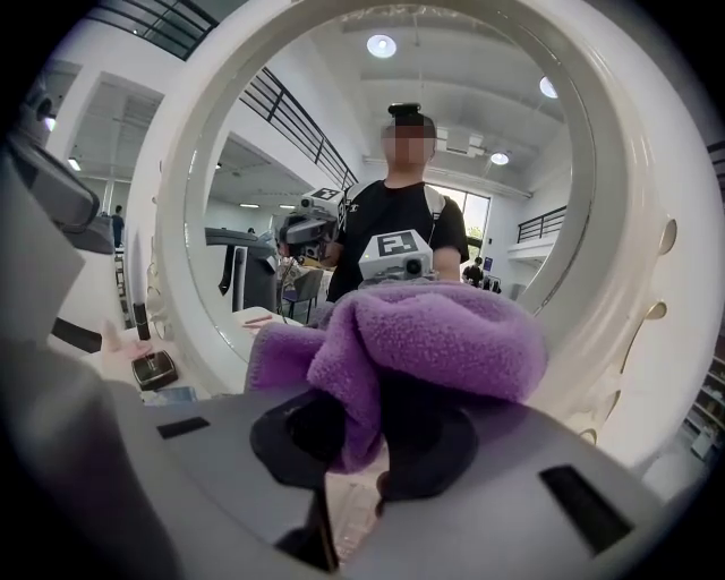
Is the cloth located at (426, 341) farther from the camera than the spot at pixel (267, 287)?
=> no
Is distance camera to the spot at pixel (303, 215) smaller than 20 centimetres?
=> no
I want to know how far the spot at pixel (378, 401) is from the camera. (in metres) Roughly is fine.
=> 0.09 metres.
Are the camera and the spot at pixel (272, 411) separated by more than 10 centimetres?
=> no
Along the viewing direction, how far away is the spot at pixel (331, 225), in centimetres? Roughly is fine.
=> Depth: 35 centimetres.
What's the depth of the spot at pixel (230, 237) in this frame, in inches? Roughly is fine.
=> About 26 inches from the camera.
